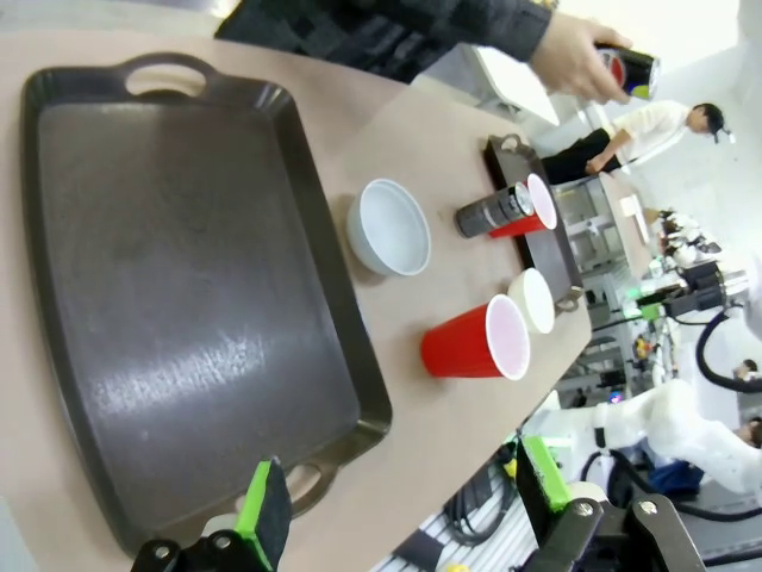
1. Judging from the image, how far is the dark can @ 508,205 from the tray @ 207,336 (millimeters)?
The distance is about 455mm.
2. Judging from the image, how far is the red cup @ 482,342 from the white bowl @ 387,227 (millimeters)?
The distance is about 176mm.
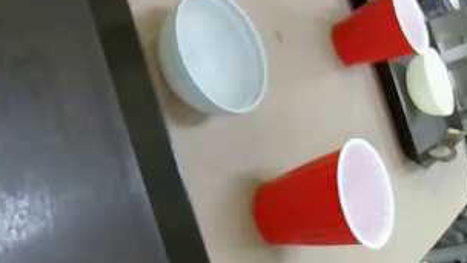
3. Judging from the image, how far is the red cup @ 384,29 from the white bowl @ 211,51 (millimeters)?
The distance is about 296mm.
